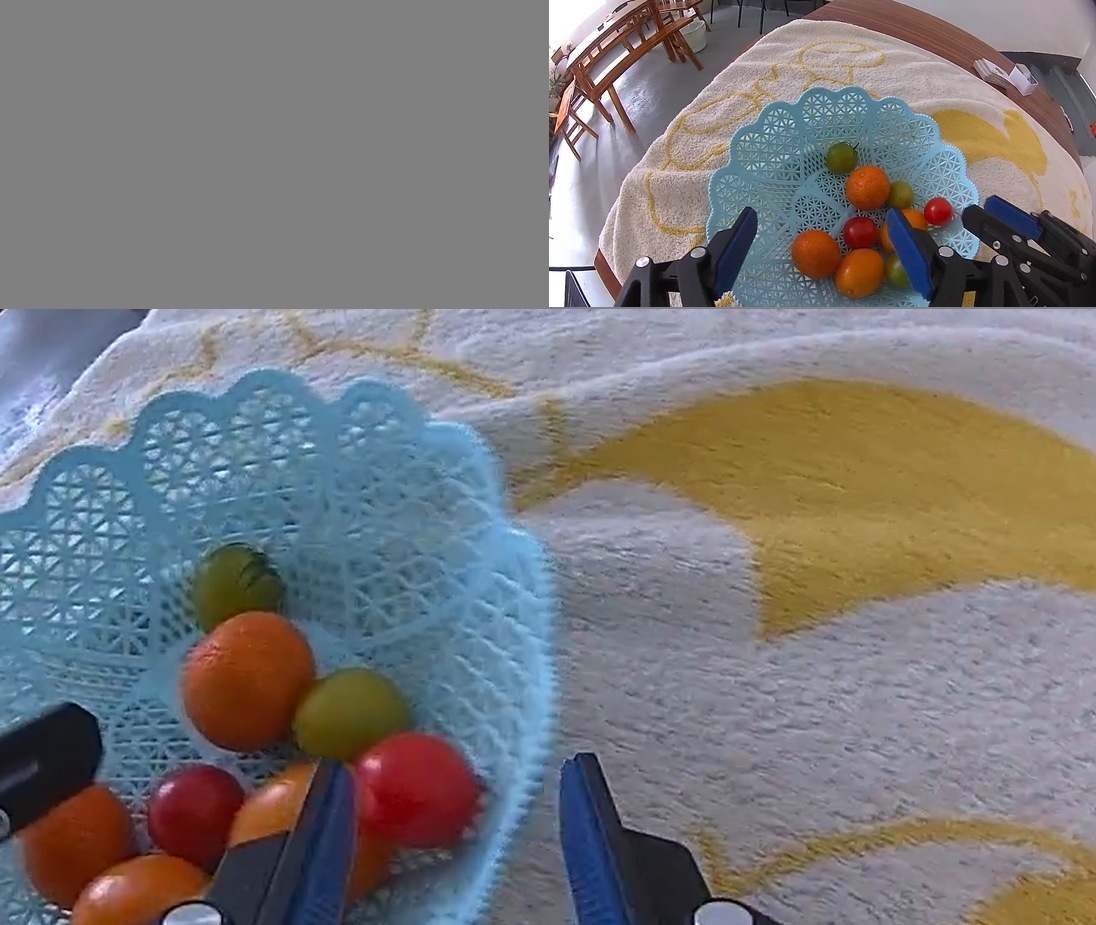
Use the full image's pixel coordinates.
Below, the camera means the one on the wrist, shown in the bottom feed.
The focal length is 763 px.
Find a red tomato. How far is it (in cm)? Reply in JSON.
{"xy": [417, 790], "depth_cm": 15.0}
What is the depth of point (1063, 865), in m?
0.13
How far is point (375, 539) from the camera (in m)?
0.22
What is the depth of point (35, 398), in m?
1.99
